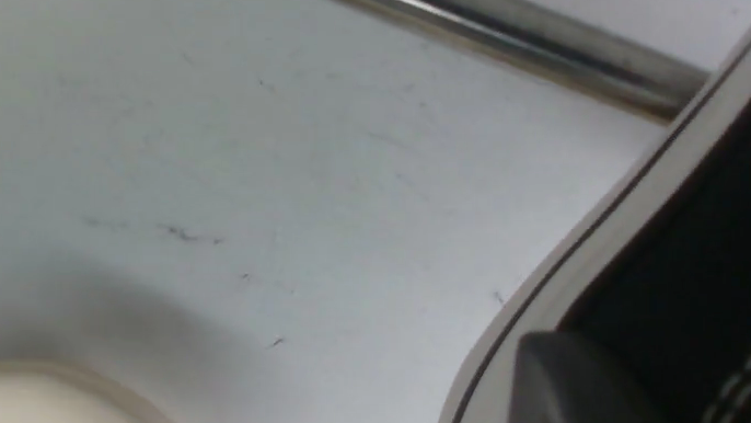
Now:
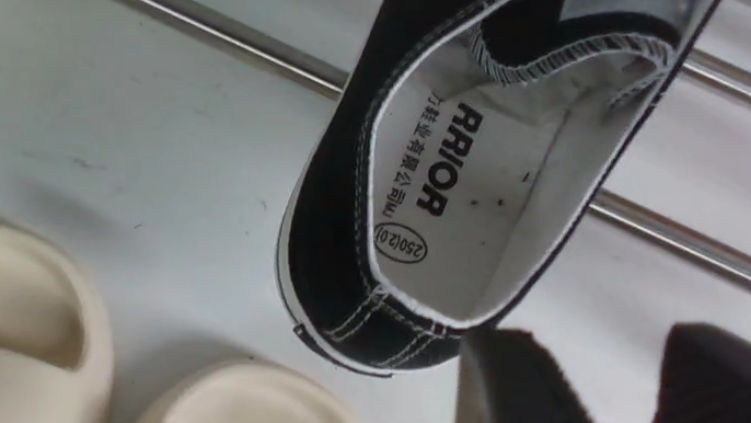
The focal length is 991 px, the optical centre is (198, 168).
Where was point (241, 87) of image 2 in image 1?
[450, 87]
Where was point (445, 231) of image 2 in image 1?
out of view
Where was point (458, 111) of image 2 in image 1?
out of view
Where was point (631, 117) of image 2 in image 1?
out of view
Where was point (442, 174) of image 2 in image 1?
out of view
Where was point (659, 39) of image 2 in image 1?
out of view
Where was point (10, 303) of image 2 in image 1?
out of view
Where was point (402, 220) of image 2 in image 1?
out of view
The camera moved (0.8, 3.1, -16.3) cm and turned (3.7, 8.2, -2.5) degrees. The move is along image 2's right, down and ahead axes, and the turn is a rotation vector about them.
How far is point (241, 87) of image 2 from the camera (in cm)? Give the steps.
Same point in image 1: (450, 87)
Lens distortion: small
Without the rotation = (450, 87) rotated by (-3.7, -8.2, 2.5) degrees = (305, 160)
Shift in y = 160 - 87 = 73 px
Pixels from centre = 160 - 168 = -8 px
Depth = (focal length * move down - pixels from centre * move ahead) / shift = (991 * 3.1 - (-8) * (-16.3)) / 73 = (3072.1 - 130.4) / 73 = 2941.7 / 73 = 40.3 cm
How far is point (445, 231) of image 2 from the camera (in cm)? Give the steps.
Same point in image 1: out of view, so can't triangulate
Estimated depth ~ 29.1 cm
